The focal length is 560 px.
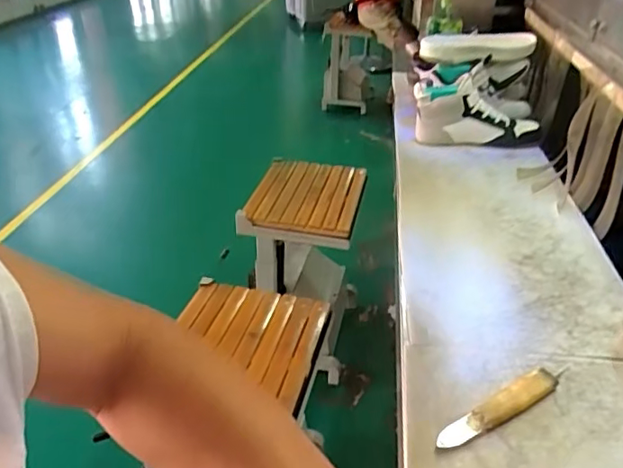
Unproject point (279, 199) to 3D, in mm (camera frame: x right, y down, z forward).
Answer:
(-89, -97, 1576)

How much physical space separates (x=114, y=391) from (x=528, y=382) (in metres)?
0.444

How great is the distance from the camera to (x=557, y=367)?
2.110ft

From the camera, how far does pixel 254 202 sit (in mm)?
1543

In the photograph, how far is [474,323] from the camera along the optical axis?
71.1cm

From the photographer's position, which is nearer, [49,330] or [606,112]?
[49,330]

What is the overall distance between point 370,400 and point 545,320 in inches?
37.98

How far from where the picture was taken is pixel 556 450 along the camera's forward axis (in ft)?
1.811

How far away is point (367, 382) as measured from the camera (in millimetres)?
1638

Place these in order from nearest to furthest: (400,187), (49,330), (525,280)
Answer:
(49,330), (525,280), (400,187)

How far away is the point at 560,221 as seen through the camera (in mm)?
932

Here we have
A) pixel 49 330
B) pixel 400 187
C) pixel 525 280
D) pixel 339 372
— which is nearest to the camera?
pixel 49 330

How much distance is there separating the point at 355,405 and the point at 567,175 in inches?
35.30

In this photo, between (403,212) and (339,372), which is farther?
(339,372)

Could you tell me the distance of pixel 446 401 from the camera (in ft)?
1.956

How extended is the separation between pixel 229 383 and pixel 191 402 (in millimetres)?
27

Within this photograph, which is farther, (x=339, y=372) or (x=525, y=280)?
(x=339, y=372)

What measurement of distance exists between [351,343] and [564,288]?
121.9 centimetres

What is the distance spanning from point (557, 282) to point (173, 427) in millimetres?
604

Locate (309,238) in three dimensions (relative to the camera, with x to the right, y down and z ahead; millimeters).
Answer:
(-6, 10, 1428)

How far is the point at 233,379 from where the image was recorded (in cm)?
37.1

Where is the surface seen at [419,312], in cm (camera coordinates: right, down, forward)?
(13.9, 10.1, 72.3)

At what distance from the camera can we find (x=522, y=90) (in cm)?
137.3
